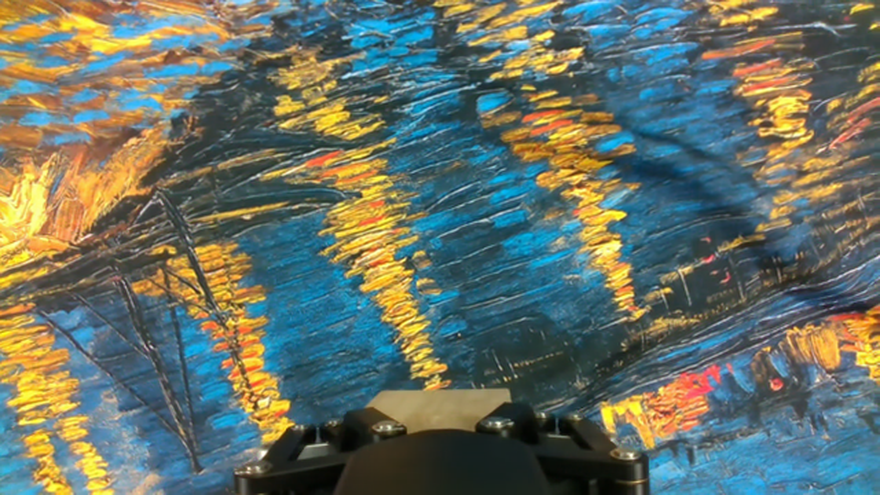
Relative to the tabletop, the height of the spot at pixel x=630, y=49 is 0.0 cm.
